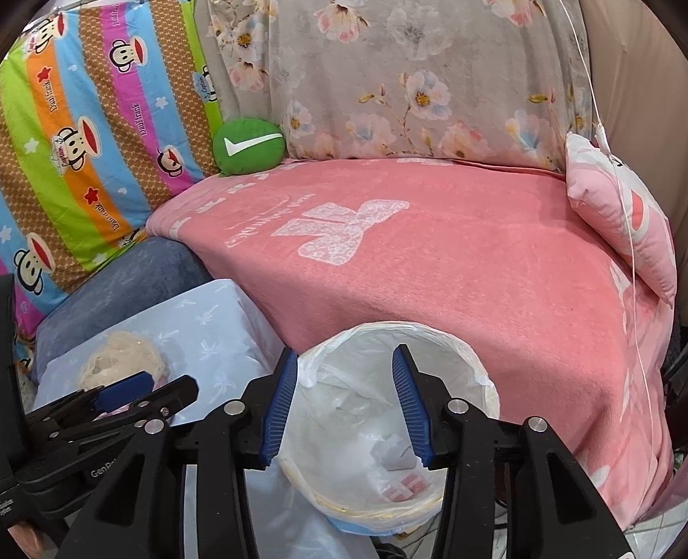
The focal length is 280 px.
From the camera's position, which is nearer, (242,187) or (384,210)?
(384,210)

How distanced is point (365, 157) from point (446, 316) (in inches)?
34.46

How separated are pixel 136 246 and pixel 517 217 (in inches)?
50.92

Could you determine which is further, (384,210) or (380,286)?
(384,210)

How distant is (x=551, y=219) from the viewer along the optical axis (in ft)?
1.501

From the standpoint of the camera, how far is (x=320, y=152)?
1.130 meters

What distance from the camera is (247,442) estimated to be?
0.065 metres

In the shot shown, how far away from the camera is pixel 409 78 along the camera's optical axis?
69.9 cm

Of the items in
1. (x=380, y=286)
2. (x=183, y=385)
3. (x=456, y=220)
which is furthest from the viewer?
(x=456, y=220)

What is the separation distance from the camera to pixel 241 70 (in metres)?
0.929

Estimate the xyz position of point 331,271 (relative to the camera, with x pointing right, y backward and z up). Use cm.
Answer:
(-2.0, -43.9, 1.2)

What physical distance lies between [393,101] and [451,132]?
8.80 inches

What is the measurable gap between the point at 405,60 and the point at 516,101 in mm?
363

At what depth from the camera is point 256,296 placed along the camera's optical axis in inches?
22.76

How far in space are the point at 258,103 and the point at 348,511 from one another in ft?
4.720

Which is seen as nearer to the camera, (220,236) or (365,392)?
(365,392)

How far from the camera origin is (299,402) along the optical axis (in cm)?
30.7

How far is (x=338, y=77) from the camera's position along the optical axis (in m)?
0.814

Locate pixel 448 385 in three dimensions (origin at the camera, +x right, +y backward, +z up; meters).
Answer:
(0.144, -0.340, -0.144)

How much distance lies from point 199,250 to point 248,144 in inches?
27.00

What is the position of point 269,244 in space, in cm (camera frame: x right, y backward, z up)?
(-15.0, -53.9, 7.1)

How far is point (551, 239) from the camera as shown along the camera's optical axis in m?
0.407

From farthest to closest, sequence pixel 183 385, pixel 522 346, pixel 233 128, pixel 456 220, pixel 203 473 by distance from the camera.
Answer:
1. pixel 233 128
2. pixel 456 220
3. pixel 522 346
4. pixel 183 385
5. pixel 203 473
